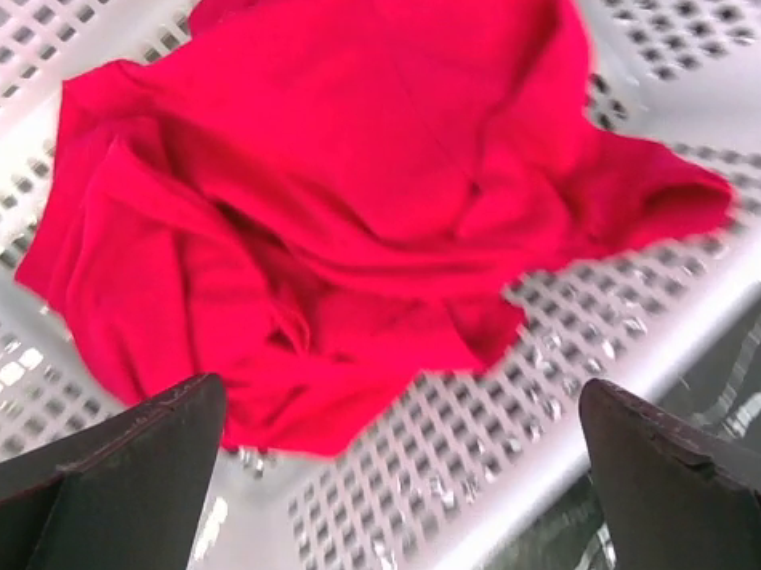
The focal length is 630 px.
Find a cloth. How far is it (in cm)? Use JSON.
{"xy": [297, 210], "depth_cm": 24.9}
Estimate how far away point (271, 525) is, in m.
0.29
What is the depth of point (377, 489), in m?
0.26
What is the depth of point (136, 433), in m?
0.10
